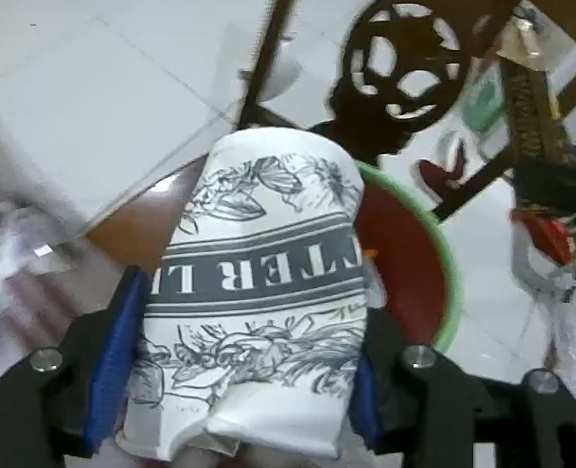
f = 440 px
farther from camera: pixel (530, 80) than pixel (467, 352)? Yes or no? No
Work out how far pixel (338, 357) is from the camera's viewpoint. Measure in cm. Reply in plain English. It's about 8.8cm away.
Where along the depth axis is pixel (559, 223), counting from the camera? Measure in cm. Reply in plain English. I'd say 127.0cm.
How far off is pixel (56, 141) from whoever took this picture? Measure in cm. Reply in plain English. 104.9cm.
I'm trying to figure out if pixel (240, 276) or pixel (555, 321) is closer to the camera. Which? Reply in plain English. Going with pixel (240, 276).
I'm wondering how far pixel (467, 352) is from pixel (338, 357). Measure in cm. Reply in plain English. About 122.9cm apart.
